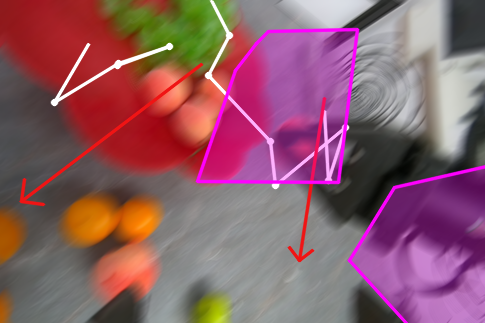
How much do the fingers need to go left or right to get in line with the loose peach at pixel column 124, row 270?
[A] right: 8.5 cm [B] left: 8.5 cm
[B]
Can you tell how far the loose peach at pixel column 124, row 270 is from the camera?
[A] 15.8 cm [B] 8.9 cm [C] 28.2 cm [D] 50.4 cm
[A]
